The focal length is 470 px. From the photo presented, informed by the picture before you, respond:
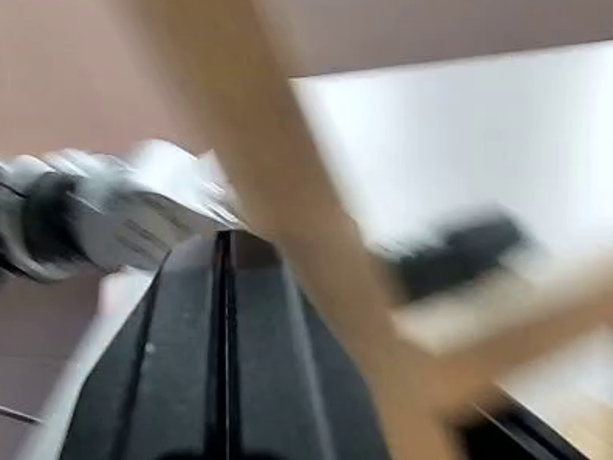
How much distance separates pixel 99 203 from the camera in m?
0.274

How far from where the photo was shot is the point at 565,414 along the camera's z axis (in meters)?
0.263

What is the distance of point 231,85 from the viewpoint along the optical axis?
97 mm

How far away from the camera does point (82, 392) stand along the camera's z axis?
0.198ft

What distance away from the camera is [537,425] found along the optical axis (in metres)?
0.172

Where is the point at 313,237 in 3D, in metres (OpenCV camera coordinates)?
(0.001, 0.002, 0.110)

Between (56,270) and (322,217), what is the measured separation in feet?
0.842

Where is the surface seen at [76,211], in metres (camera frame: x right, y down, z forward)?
(-0.144, -0.012, 0.278)

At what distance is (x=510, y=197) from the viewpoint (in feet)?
1.424

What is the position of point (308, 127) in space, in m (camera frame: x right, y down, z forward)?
(0.000, -0.023, 0.104)

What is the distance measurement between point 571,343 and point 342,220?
0.097m

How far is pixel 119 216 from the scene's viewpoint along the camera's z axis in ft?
0.893

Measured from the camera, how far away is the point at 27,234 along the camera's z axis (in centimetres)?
28.3

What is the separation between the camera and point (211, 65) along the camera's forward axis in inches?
3.74
